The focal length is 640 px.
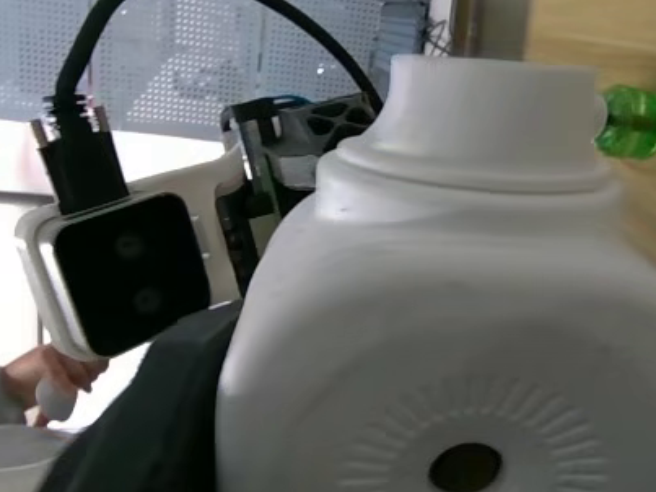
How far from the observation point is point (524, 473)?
69mm

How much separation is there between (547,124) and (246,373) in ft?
0.133

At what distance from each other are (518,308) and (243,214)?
15.3 centimetres

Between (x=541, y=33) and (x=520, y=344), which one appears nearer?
(x=520, y=344)

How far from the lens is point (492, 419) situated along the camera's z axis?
0.219 feet

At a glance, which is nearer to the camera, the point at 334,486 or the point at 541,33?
the point at 334,486

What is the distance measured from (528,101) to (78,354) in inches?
6.29

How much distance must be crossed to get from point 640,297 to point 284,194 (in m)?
0.152

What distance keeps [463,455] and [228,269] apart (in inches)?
5.79

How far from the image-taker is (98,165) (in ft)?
0.624

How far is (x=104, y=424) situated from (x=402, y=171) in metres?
0.040

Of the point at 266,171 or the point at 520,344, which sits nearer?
the point at 520,344

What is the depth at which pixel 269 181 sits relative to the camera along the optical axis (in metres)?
0.206

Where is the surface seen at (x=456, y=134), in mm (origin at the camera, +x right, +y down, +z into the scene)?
(14, -12, 67)

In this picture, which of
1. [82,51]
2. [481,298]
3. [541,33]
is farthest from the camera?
[541,33]

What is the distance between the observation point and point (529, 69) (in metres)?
0.064

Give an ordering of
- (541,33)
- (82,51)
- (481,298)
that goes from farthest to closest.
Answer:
(541,33) → (82,51) → (481,298)

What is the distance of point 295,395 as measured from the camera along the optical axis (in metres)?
0.064

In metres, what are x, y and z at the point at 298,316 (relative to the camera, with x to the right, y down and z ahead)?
(-0.003, 0.007, 0.064)

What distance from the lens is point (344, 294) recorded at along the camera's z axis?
6.3cm

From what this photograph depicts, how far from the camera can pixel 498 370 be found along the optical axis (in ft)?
0.212

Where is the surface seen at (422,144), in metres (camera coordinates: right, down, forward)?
(0.010, -0.011, 0.069)

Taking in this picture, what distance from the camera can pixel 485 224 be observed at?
6.6 centimetres
